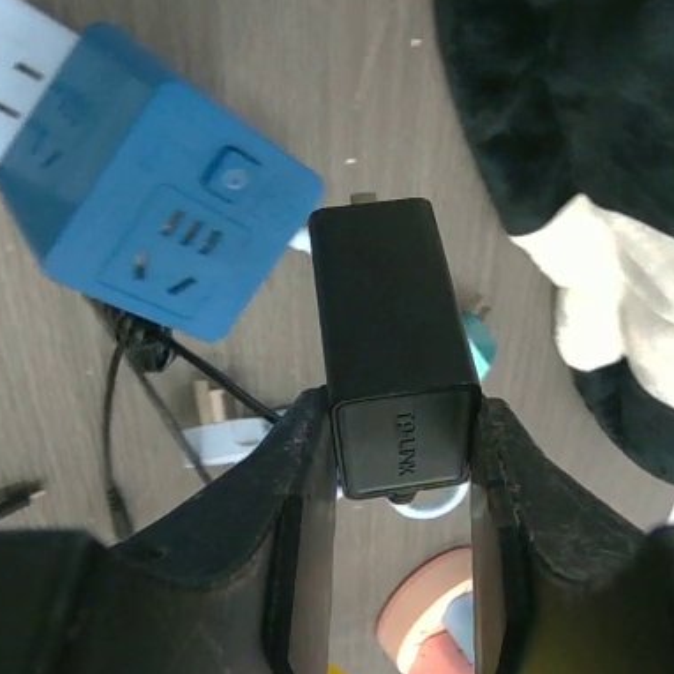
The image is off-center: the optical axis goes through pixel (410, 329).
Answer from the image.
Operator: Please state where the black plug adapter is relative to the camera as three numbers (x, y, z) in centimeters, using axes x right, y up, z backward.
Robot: (-0.1, -0.9, -12.5)
